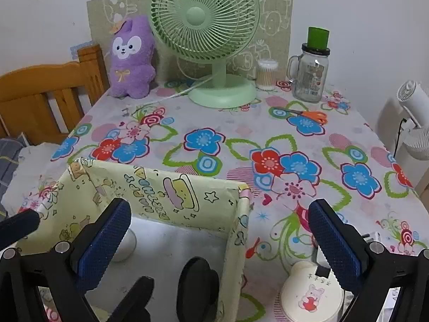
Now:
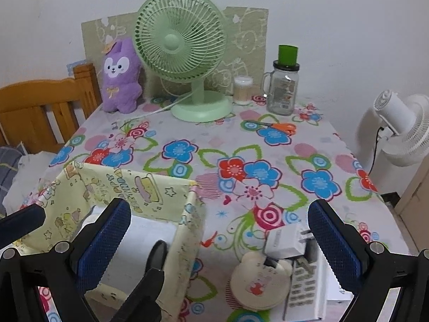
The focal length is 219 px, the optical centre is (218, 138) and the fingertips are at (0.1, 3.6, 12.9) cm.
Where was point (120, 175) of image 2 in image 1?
[143, 176]
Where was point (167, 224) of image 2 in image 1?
[200, 232]
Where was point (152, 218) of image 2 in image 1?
[181, 226]
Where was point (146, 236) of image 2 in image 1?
[174, 248]
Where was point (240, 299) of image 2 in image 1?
[292, 317]
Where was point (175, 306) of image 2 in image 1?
out of view
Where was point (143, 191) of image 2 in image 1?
[174, 195]
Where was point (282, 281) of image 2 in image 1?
[336, 292]
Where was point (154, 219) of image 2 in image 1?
[183, 227]
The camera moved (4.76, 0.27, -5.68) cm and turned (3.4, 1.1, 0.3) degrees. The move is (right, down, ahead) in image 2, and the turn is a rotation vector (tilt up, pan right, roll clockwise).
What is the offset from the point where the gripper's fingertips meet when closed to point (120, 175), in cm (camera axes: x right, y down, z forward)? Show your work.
Same point in image 1: (143, 176)
Lens distortion: too large to triangulate
Depth ≈ 25.9 cm
Right of the camera ≈ -12.6 cm
Down from the camera ≈ 4.7 cm
From the fingertips = (right, down, depth) - fingertips = (-12.6, 4.7, 25.9) - (0.1, 3.6, 12.9) = (-12.7, 1.1, 13.0) cm
Between the fingers? no
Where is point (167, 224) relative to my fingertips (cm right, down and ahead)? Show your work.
Same point in image 1: (200, 232)
Lens distortion: too large to triangulate
Depth ≈ 28.9 cm
Right of the camera ≈ -7.2 cm
Down from the camera ≈ 12.2 cm
From the fingertips = (right, down, depth) - fingertips = (-7.2, 12.2, 28.9) - (0.1, 3.6, 12.9) = (-7.3, 8.6, 16.0) cm
Between the fingers? no
